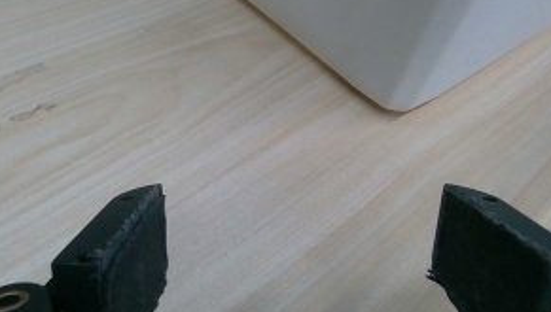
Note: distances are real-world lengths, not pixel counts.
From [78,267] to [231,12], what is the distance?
19.6 centimetres

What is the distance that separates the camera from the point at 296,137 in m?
0.181

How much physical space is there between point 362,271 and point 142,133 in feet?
0.342

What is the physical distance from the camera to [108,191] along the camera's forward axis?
0.153 m

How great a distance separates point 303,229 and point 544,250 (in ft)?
0.301

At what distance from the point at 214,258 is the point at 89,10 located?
158 mm

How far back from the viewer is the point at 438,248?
0.314ft

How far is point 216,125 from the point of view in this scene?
0.590ft

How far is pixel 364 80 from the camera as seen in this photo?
7.48 inches

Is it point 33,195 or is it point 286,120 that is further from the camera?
point 286,120

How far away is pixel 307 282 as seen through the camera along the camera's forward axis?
0.140 m

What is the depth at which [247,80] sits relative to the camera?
0.200 metres

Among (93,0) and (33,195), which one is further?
(93,0)

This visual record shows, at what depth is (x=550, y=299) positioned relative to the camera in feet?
0.218

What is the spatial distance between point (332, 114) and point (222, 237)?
81 mm

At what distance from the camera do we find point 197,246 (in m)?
0.143

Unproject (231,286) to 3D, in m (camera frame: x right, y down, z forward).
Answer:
(-0.015, 0.044, 0.136)

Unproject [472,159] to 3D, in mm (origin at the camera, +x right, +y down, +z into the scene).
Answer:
(88, 2, 186)

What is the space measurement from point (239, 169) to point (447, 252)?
93 mm

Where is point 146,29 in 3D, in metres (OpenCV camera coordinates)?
(-0.067, -0.066, 0.216)

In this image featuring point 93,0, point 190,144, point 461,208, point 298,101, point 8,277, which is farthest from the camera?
point 93,0

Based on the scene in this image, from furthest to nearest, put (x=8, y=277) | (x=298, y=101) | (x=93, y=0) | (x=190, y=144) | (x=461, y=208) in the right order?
(x=93, y=0), (x=298, y=101), (x=190, y=144), (x=8, y=277), (x=461, y=208)

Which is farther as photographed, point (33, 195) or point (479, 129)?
point (479, 129)
